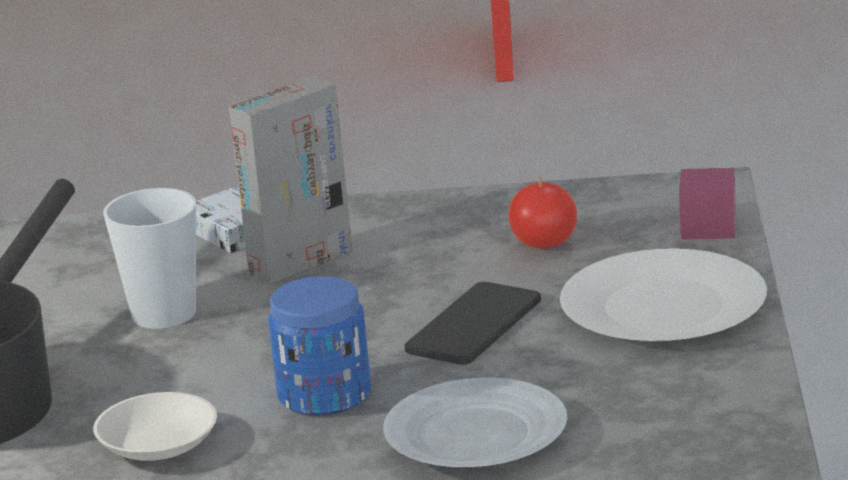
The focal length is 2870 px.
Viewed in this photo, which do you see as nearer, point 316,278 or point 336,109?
point 316,278

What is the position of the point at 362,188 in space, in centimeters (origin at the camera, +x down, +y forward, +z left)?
(-9.3, 517.9, 11.1)

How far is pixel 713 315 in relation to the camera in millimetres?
2703

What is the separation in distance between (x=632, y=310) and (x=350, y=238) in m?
0.329

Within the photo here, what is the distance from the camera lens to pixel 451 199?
9.849ft

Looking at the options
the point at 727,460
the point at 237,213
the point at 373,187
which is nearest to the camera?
the point at 727,460

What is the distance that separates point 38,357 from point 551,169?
2.650 meters

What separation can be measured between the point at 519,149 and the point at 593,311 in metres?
2.574

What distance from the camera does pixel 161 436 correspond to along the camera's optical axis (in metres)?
2.575

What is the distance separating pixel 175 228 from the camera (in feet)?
8.967

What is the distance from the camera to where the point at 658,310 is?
2.722 metres

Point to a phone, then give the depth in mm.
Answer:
(472, 323), 2719 mm

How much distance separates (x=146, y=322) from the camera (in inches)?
109.54

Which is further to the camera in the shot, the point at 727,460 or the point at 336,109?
the point at 336,109

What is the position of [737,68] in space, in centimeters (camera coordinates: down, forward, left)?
(-33.2, 555.3, -60.6)

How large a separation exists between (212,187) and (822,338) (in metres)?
1.272

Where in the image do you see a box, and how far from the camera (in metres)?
(291,179), 2.828 metres

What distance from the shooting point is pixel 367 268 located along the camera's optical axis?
2867mm

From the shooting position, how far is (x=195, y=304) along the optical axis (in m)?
2.803
